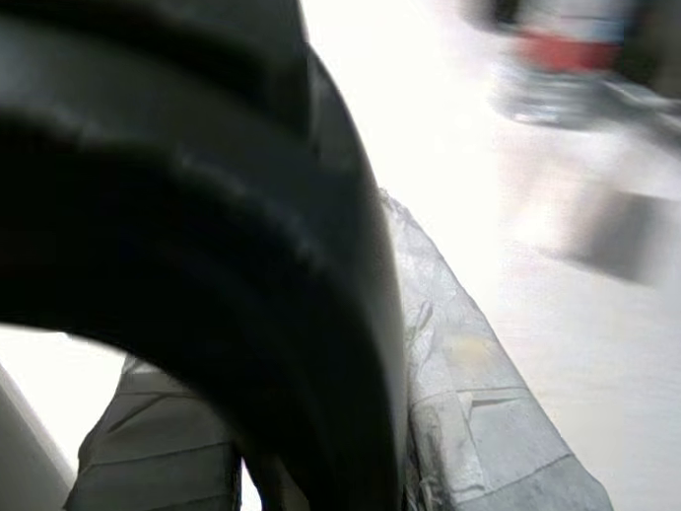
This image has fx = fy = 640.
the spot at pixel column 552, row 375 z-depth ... 47.1 cm
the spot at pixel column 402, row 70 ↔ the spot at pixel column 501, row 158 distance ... 14.0 cm
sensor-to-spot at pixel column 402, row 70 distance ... 65.1 cm
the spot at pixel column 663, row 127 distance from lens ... 63.9 cm
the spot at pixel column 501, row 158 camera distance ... 59.3 cm
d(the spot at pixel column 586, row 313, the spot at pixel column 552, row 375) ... 6.5 cm
